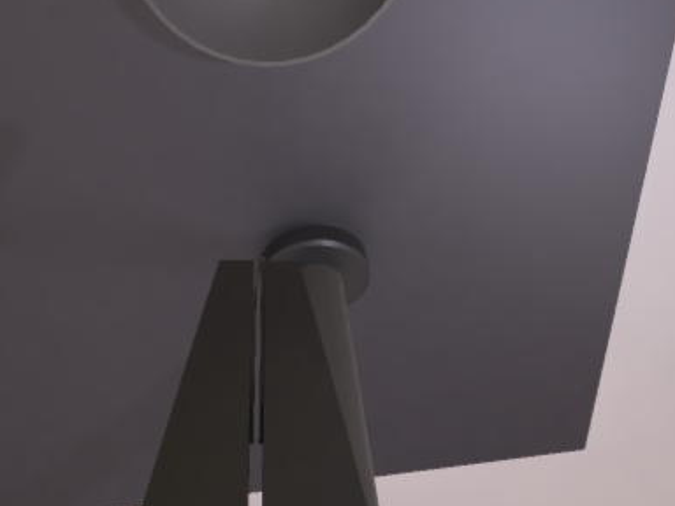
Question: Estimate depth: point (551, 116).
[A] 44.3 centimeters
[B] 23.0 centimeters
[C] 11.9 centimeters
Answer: [A] 44.3 centimeters

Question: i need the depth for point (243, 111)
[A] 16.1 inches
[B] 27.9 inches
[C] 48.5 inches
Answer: [A] 16.1 inches

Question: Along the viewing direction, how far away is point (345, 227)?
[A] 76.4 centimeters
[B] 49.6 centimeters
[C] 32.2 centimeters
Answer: [B] 49.6 centimeters

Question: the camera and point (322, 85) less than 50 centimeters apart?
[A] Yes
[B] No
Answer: [A] Yes

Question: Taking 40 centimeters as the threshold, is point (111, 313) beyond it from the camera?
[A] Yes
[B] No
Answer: [A] Yes

